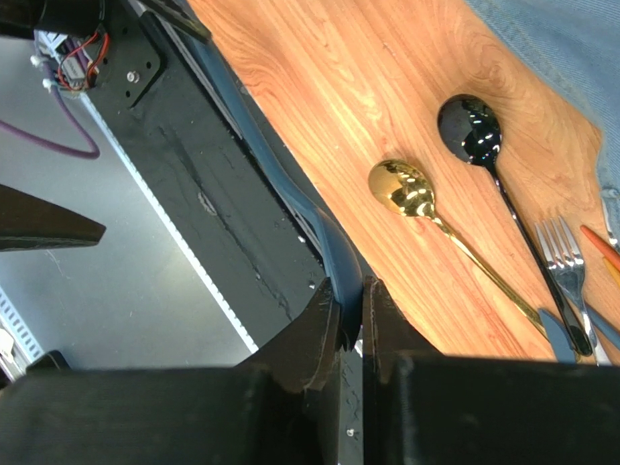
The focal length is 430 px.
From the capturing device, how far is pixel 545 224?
0.291 metres

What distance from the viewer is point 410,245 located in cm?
34.6

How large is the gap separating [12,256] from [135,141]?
302 mm

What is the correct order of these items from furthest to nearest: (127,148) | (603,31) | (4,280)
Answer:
(4,280) → (127,148) → (603,31)

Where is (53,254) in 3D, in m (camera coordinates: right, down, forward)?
(-0.320, 0.027, 0.571)

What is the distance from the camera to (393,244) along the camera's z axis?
35.3 cm

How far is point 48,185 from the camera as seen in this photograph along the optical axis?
0.542 meters

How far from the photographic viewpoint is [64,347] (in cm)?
60.5

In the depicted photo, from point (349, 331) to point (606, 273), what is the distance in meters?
0.267

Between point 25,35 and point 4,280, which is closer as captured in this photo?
point 25,35

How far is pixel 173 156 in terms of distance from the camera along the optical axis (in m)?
0.436

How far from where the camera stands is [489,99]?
0.291 m

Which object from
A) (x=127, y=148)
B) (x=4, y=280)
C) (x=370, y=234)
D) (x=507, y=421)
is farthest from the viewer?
(x=4, y=280)

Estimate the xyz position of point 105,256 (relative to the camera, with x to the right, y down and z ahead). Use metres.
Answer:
(-0.235, 0.028, 0.523)

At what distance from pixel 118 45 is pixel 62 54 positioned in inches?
3.44

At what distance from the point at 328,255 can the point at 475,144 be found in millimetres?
202

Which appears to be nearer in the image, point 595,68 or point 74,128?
point 595,68

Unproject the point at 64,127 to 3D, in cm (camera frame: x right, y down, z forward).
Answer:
(-27.0, -11.7, 50.4)

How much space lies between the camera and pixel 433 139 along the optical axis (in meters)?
0.316

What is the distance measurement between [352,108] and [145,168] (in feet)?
0.766

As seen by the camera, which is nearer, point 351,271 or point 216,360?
point 351,271

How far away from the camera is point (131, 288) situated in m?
0.515

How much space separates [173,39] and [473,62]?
0.285 meters
